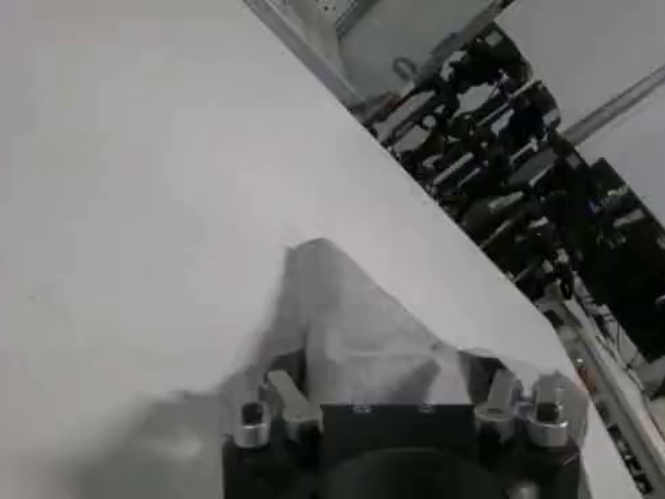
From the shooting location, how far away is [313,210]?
33.4cm

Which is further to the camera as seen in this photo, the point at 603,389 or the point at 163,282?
the point at 603,389

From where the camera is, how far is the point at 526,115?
49.13 inches

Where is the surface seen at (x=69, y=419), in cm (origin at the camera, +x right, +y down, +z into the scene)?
(-7.5, 4.9, 13.2)

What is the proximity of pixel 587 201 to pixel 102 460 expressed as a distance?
4.795 ft

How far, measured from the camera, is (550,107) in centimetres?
120.5

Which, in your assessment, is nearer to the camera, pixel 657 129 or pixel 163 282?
pixel 163 282

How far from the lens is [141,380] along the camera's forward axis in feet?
0.509

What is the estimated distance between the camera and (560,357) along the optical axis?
776 millimetres

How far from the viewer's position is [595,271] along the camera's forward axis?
175.4cm

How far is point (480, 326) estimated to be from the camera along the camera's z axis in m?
0.499

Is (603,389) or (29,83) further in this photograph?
(603,389)

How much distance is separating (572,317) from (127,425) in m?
1.693

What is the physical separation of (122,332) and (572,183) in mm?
1516

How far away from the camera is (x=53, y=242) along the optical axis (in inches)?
6.32

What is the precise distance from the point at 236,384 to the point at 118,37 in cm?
21.3

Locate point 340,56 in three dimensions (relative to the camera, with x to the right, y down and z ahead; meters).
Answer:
(0.022, -0.480, 1.119)

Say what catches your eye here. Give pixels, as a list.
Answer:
- grey cloth (358, 327)
